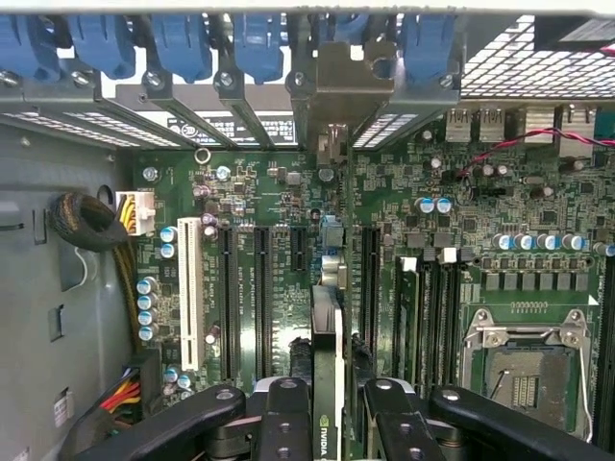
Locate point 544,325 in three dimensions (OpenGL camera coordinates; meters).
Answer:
(0.141, -0.053, -0.222)

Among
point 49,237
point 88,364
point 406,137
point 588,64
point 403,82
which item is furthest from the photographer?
point 406,137

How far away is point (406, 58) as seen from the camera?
95mm

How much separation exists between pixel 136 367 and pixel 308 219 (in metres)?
0.124

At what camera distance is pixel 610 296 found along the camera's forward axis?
22.0 cm

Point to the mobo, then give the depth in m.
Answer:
(461,192), 0.215 m

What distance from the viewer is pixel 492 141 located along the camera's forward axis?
0.198 metres

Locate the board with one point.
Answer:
(423, 163)

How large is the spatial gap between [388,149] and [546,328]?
142 millimetres

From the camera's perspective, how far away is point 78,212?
158mm

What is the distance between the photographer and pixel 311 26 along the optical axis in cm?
9.7

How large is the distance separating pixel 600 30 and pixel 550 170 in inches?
6.25

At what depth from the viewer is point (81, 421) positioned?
17.1 cm

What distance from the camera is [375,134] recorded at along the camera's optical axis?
163mm

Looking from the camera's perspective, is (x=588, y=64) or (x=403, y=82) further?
(x=588, y=64)

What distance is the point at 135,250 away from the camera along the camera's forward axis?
217 millimetres

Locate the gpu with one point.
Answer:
(327,336)

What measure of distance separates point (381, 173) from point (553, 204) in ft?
0.333

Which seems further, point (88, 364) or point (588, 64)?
point (88, 364)

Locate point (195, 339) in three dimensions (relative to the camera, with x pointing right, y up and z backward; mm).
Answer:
(-63, -59, -212)
